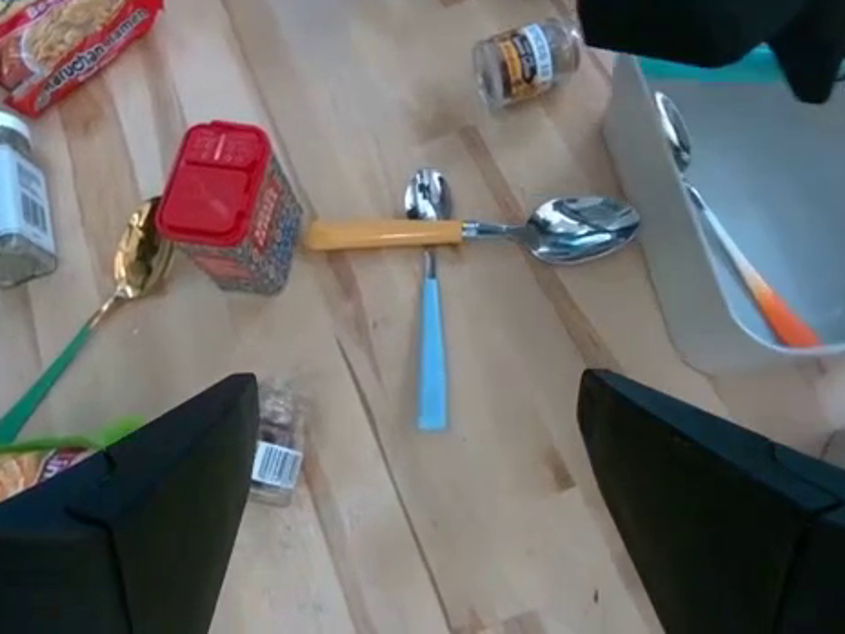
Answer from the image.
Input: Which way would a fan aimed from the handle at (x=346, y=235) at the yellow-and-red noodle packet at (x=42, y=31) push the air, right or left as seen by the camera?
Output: left
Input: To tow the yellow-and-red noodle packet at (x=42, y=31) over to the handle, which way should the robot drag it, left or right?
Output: right
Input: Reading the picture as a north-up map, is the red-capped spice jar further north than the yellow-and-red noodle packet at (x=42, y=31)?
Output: no
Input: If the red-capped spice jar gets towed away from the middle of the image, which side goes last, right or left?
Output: right
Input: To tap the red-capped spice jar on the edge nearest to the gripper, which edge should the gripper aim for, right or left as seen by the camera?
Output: right
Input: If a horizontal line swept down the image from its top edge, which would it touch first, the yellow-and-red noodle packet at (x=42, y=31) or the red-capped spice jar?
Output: the yellow-and-red noodle packet
